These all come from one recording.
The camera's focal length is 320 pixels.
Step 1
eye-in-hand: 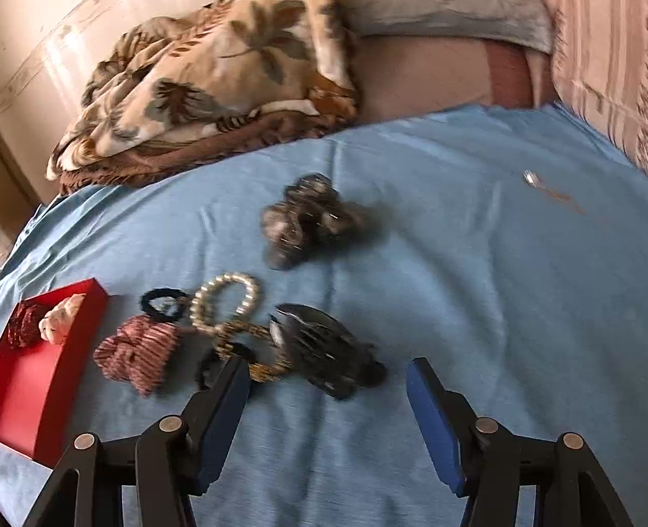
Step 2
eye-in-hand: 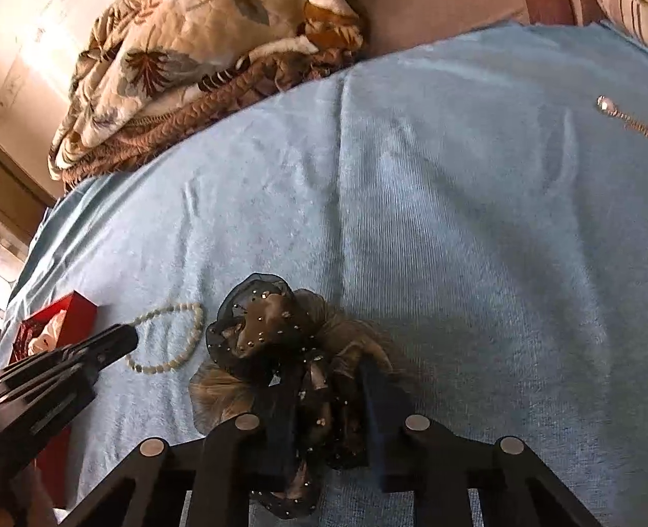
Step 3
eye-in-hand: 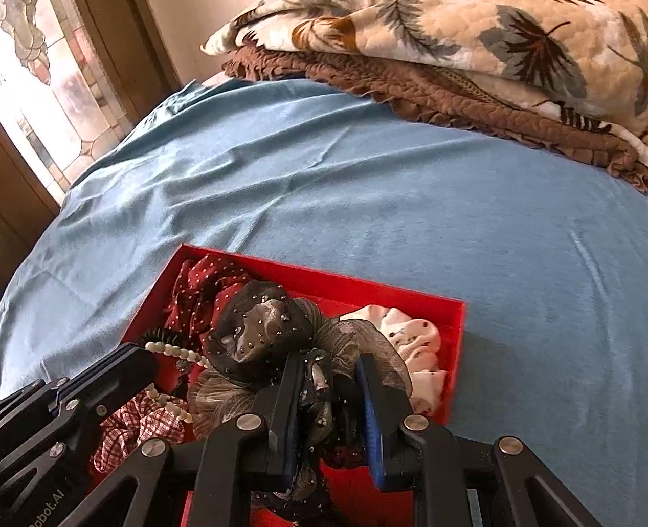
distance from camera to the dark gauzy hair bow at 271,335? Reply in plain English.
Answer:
Roughly 11.8 centimeters.
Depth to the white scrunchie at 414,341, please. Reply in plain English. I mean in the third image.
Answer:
It's 18.1 centimeters away.
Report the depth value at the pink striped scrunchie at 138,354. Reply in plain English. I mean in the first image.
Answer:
Depth: 22.0 centimeters.
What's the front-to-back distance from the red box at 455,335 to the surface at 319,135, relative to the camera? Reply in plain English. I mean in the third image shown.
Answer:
The surface at 319,135 is 20.9 centimeters farther back.
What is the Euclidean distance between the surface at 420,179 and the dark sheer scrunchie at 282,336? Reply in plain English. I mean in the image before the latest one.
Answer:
It comes to 13.8 centimeters.
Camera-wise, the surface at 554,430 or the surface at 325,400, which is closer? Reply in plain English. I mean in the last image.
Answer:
That's the surface at 325,400.
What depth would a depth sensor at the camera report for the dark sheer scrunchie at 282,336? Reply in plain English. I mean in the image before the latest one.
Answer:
I'd say 11.6 centimeters.
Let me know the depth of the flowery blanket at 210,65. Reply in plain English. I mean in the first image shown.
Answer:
41.0 centimeters, roughly.
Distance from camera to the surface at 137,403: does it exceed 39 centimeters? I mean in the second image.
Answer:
nope
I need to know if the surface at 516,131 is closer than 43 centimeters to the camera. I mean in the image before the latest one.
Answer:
yep
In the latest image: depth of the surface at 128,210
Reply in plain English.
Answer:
Looks like 34.7 centimeters.
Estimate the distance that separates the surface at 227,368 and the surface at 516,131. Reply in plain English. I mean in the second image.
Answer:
23.4 centimeters or so.
